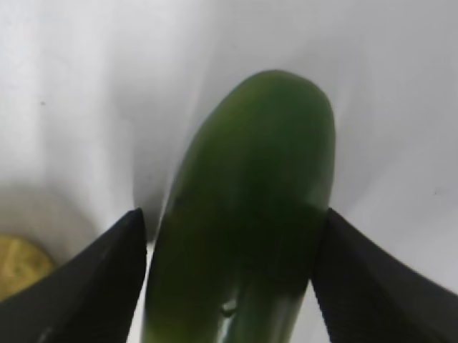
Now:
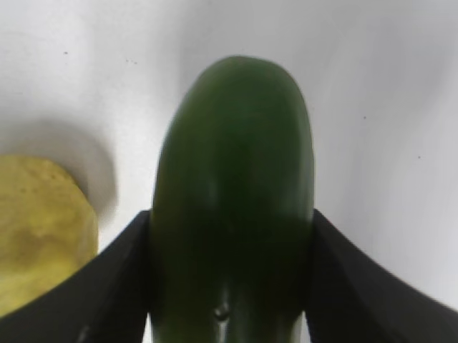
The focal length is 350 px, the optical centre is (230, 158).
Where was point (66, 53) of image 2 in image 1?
[43, 103]
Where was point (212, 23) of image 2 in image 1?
[233, 72]
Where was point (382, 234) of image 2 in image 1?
hidden
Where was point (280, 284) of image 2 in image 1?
moved
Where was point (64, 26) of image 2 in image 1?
[39, 73]
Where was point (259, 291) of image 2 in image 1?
moved
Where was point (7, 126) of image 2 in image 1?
out of view
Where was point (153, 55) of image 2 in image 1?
[154, 110]
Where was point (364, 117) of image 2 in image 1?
[430, 191]
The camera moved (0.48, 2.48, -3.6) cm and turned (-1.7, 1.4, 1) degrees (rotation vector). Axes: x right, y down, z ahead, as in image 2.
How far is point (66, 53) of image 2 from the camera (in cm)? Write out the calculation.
Match in image 1: (43, 103)
Lens distortion: small
With the camera's turn undone = (43, 103) rotated by (1.7, -1.4, -1) degrees = (30, 95)
Shift in y = 95 - 53 = 42 px
Pixels from centre = 95 - 158 = -63 px
Depth = (focal length × move down - pixels from centre × move ahead) / shift = (350 × 2.48 - (-63) × (-3.6)) / 42 = (868 - 226.8) / 42 = 641.2 / 42 = 15.3 cm
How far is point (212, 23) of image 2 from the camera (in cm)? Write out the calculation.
Match in image 1: (233, 72)
Lens distortion: small
With the camera's turn undone = (233, 72) rotated by (1.7, -1.4, -1) degrees = (223, 61)
Shift in y = 61 - 23 = 38 px
Pixels from centre = 61 - 158 = -97 px
Depth = (focal length × move down - pixels from centre × move ahead) / shift = (350 × 2.48 - (-97) × (-3.6)) / 38 = (868 - 349.2) / 38 = 518.8 / 38 = 13.7 cm
